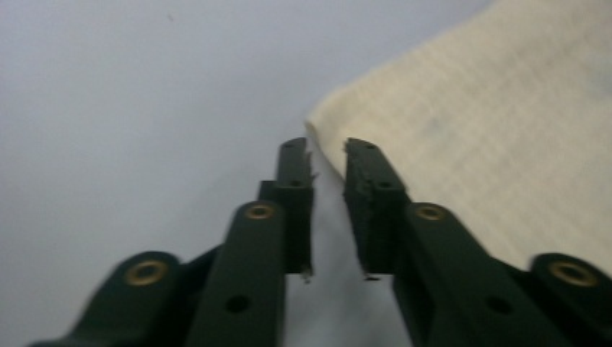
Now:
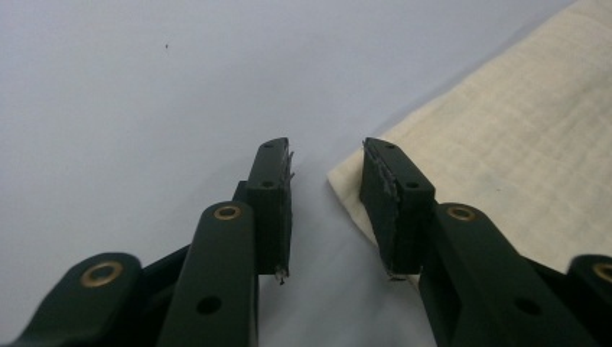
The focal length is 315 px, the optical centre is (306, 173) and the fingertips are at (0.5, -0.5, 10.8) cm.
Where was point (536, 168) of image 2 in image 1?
[474, 116]
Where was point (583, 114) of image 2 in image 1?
[517, 76]
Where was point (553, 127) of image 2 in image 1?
[491, 84]
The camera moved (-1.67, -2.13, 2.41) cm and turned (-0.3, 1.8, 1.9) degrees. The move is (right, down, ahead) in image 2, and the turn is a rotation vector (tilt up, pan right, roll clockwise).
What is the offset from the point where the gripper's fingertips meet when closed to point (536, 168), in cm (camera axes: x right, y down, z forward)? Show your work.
Match in image 1: (474, 116)
Lens distortion: small
With the camera's turn undone = (474, 116) rotated by (0.3, -1.8, -1.9) degrees = (460, 110)
Shift in x = 460 - 536 = -76 px
Pixels from centre = 460 - 306 = 154 px
Depth = (focal length * move right - pixels from centre * move ahead) / shift = (315 * (-1.67) - 154 * 2.41) / (-76) = (-526.05 - 371.14) / (-76) = -897.19 / (-76) = 11.8 cm
Right of the camera = (x - centre x) * depth / focal length = (536 - 306) * 11.8 / 315 = 8.6 cm
Down from the camera = (y - centre y) * depth / focal length = (168 - 173) * 11.8 / 315 = -0.2 cm
From the fingertips = (right, down, depth) - fingertips = (8.6, -0.2, 11.8) - (0.5, -0.5, 10.8) = (8.1, 0.3, 1.0) cm
Between the fingers? no
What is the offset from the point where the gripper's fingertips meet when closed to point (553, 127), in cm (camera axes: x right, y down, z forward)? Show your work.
Match in image 1: (491, 84)
Lens distortion: small
With the camera's turn undone = (491, 84) rotated by (0.3, -1.8, -1.9) degrees = (475, 78)
Shift in x = 475 - 553 = -78 px
Pixels from centre = 475 - 306 = 169 px
Depth = (focal length * move right - pixels from centre * move ahead) / shift = (315 * (-1.67) - 169 * 2.41) / (-78) = (-526.05 - 407.29) / (-78) = -933.34 / (-78) = 12.0 cm
Right of the camera ~ 9.6 cm
Down from the camera ~ -1.8 cm
From the fingertips = (right, down, depth) - fingertips = (9.6, -1.8, 12.0) - (0.5, -0.5, 10.8) = (9.1, -1.3, 1.2) cm
Between the fingers? no
